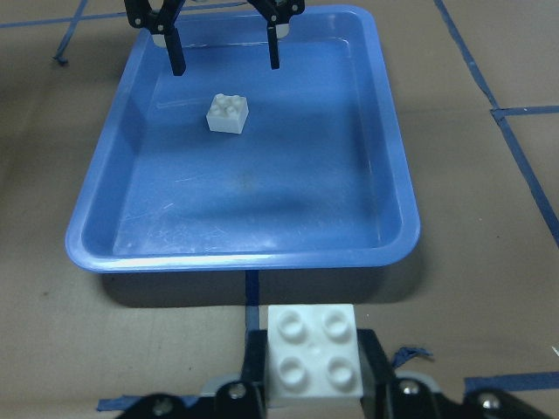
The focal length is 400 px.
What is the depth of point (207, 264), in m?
0.278
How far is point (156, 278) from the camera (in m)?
0.311
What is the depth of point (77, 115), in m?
0.432
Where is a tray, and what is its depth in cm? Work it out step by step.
Position in the image: (309, 189)
Edges: (98, 142), (399, 134)
Span in pixels = √((399 - 98)² + (142 - 134)²) = 301 px
True span ≈ 26.2 cm
Distance from the camera = focal length · true span / span in pixels = 400 · 26.2 / 301 = 34.8 cm
